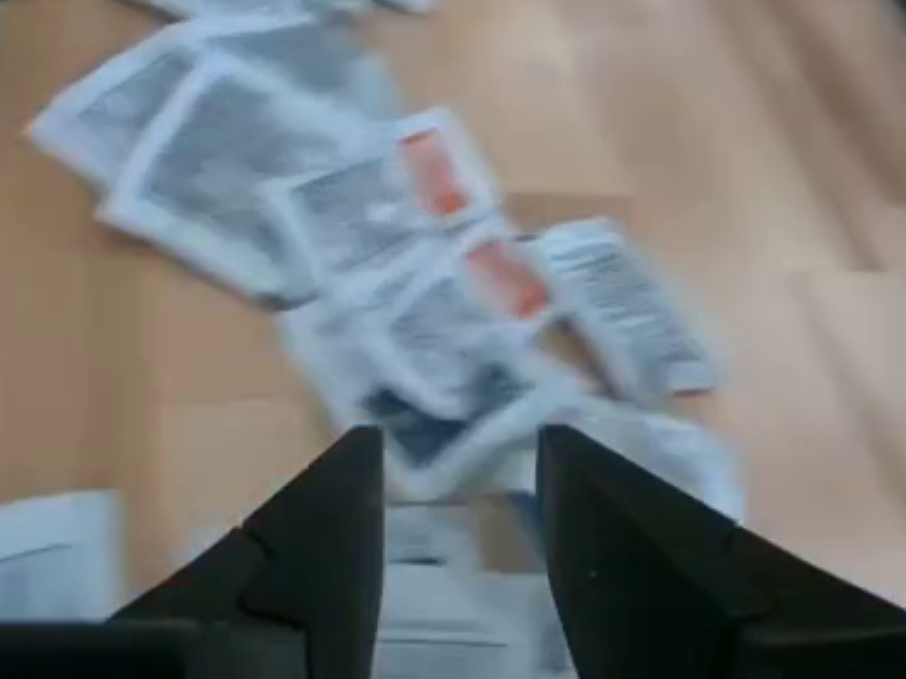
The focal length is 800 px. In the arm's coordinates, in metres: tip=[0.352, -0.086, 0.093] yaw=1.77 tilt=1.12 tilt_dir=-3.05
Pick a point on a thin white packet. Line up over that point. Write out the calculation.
Thin white packet: at (615, 295)
Going straight down, the gripper lands at: (404, 594)
Offset right in the image ≈ 0.054 m
Offset up in the image ≈ 0.083 m
Image right, in the arm's axes = (cos(yaw), sin(yaw)) = (cos(1.77), sin(1.77)) = (-0.198, 0.980)
Image up, in the arm's axes = (-sin(yaw), cos(yaw)) = (-0.980, -0.198)
Move = offset right × image right + offset up × image up = 0.054 × (-0.198, 0.980) + 0.083 × (-0.980, -0.198) = (-0.092, 0.036) m
Goal = tip + move = (0.352, -0.086) + (-0.092, 0.036) = (0.260, -0.050) m
Length of the move = √((-0.092)² + 0.036²) = 0.099 m
Lined up before moving (within 0.02 m)? 0.099 ≥ 0.02, so no
